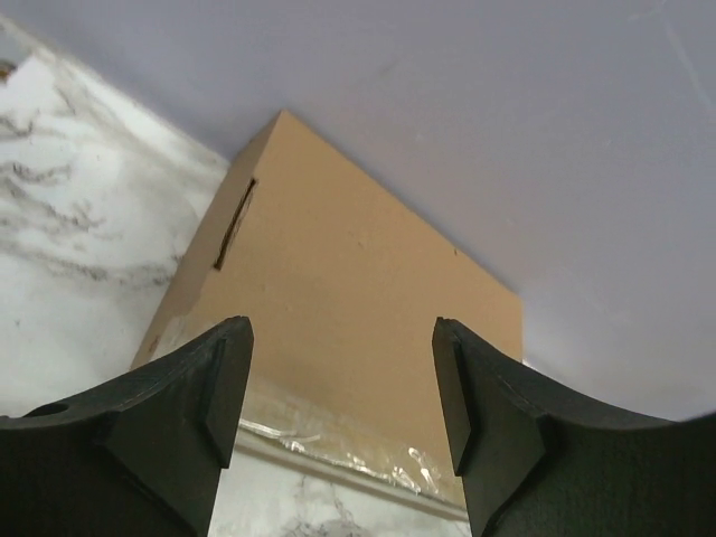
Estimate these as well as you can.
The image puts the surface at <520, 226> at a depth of 12.7 in.
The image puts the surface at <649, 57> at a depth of 8.2 in.
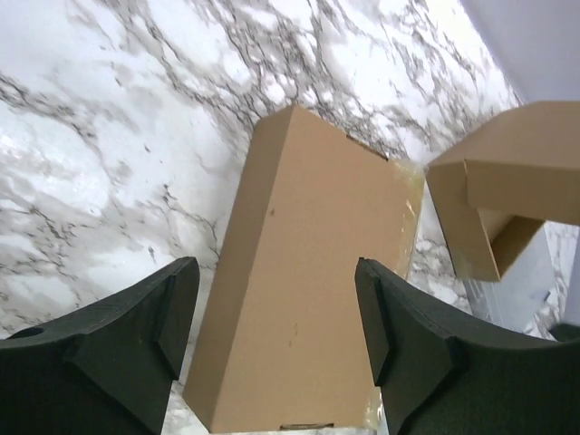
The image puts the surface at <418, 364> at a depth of 3.1 in.
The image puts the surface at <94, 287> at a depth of 10.5 in.
